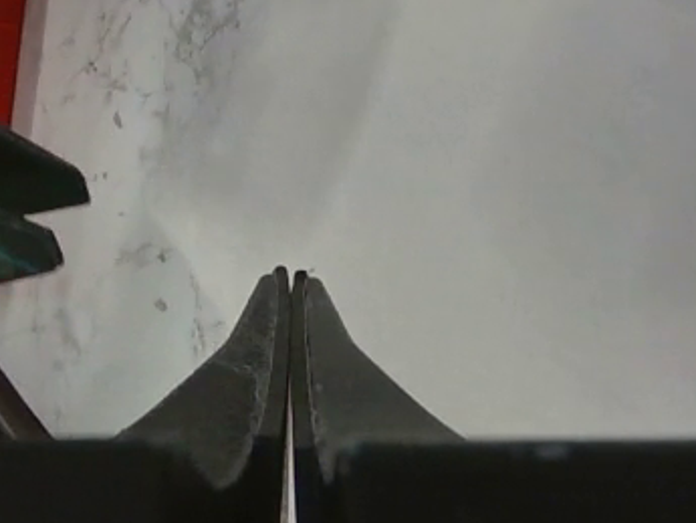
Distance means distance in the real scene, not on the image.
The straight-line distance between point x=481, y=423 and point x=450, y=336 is 0.030 m.
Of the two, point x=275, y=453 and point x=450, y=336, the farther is point x=450, y=336.
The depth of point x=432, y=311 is 0.280 m.
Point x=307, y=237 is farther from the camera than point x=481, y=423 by 0.049 m.
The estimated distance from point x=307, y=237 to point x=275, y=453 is 0.245 m.
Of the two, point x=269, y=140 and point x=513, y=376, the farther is point x=269, y=140.
